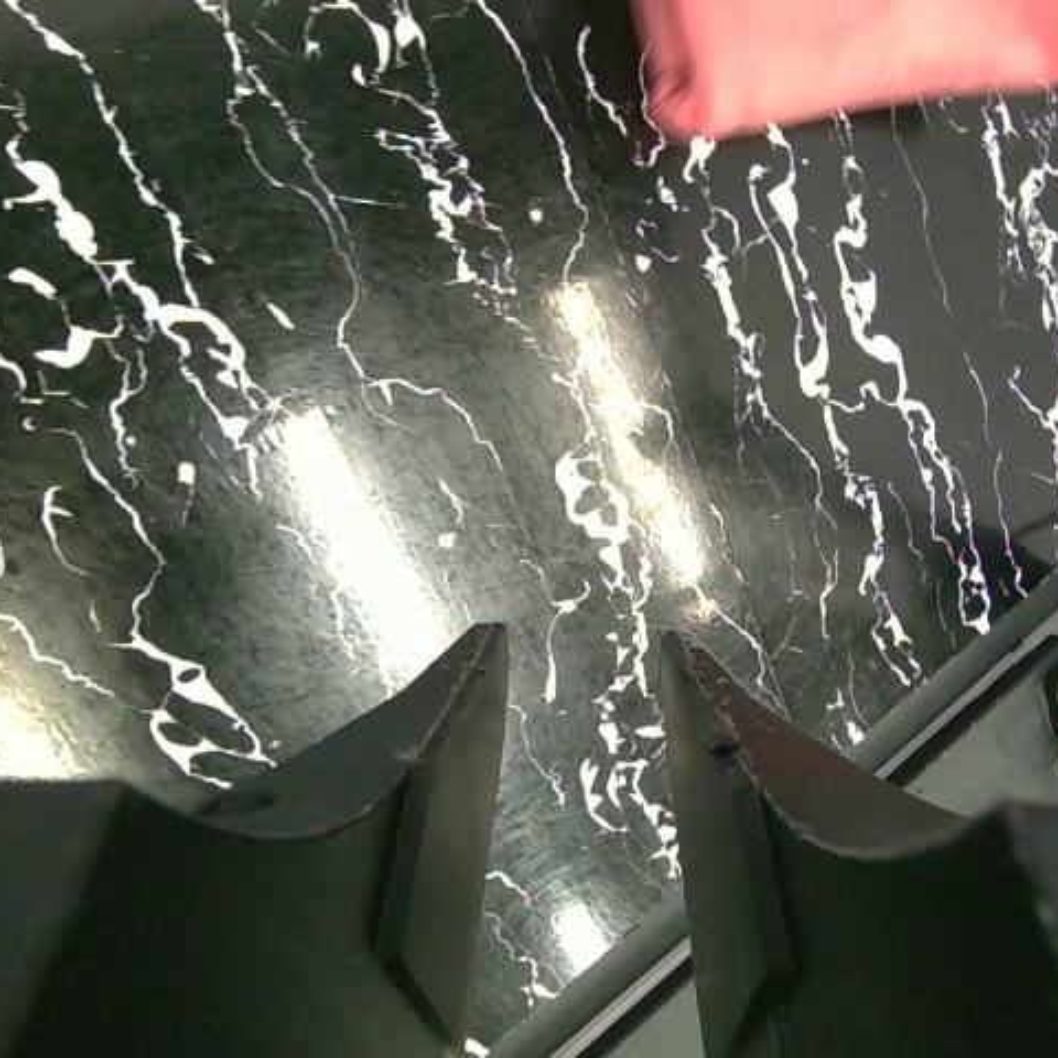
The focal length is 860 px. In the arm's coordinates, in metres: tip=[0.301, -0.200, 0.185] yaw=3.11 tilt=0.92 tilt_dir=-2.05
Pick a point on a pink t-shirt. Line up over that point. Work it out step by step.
Pink t-shirt: at (878, 56)
Spot straight below the gripper: (343, 559)
Error right in the image ≈ 0.198 m
Error up in the image ≈ 0.196 m
Image right, in the arm's axes = (cos(yaw), sin(yaw)) = (cos(3.11), sin(3.11)) = (-1.000, 0.032)
Image up, in the arm's axes = (-sin(yaw), cos(yaw)) = (-0.032, -1.000)
Move = error right · image right + error up · image up = 0.198 · (-1.000, 0.032) + 0.196 · (-0.032, -1.000) = (-0.204, -0.190) m
New position = tip + move = (0.301, -0.200) + (-0.204, -0.190) = (0.097, -0.390) m
Distance to move = √((-0.204)² + (-0.190)²) = 0.279 m
Already lined up (within 0.02 m)? 0.279 ≥ 0.02, so no
